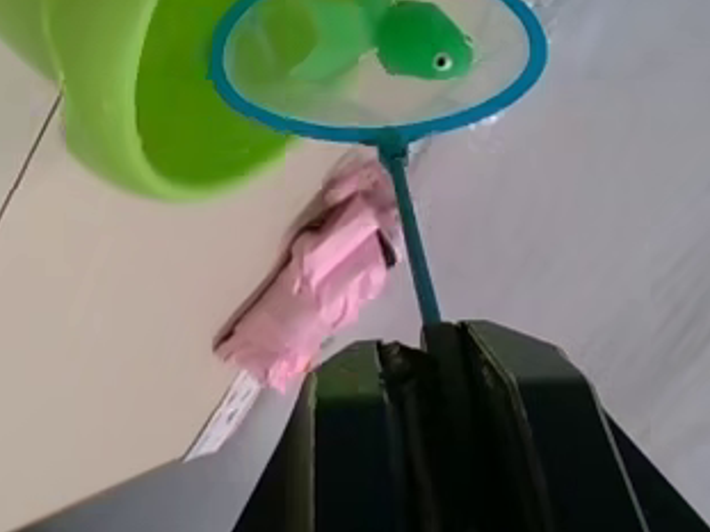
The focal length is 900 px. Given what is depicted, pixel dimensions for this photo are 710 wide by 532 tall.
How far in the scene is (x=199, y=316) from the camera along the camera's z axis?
55.0cm

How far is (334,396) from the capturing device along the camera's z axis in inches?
2.89

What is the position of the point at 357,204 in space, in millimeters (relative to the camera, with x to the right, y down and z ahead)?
(1, -40, 607)

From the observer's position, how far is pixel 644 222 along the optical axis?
68.7 centimetres

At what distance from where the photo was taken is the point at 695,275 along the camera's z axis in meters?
0.68

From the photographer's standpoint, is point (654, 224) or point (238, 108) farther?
point (654, 224)

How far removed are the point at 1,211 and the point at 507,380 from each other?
29.4cm

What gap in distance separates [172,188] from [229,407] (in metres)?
0.54

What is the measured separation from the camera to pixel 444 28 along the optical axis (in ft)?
0.65

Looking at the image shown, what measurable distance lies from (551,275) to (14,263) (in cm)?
45.9

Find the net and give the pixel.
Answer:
(380, 44)

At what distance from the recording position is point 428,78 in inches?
7.78

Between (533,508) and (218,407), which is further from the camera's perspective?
(218,407)

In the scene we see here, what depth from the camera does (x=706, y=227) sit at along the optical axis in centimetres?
67.1

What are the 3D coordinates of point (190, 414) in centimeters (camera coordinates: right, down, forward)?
(-12.0, 10.8, 64.5)

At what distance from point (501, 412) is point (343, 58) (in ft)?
0.46

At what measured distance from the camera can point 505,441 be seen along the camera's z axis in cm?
6.9

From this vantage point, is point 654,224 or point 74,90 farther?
point 654,224
